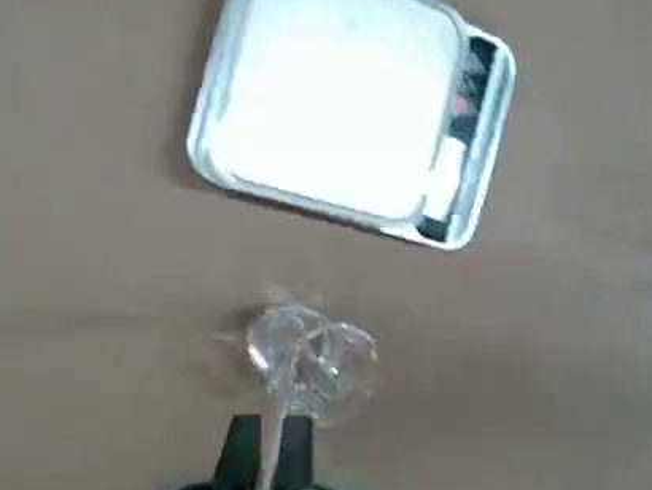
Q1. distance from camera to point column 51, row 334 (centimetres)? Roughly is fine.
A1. Approx. 34 centimetres

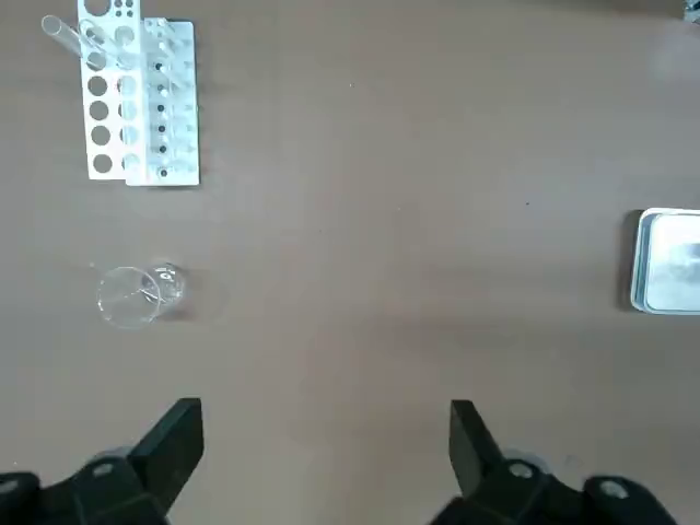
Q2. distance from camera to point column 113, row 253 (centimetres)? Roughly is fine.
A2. Approx. 61 centimetres

